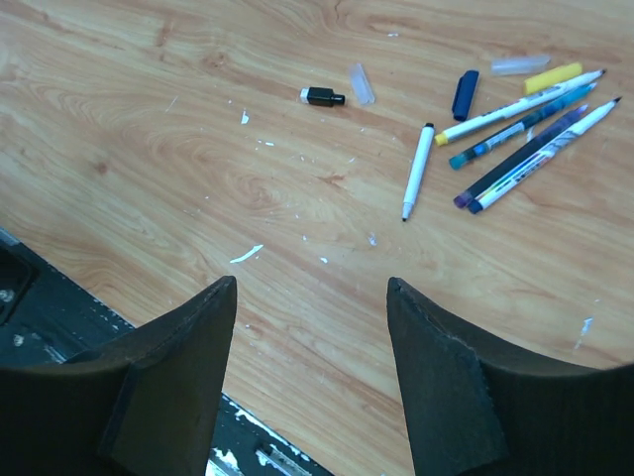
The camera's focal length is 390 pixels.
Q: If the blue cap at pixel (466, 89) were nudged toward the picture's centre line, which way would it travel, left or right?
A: Left
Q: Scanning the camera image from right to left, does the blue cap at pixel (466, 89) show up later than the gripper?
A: No
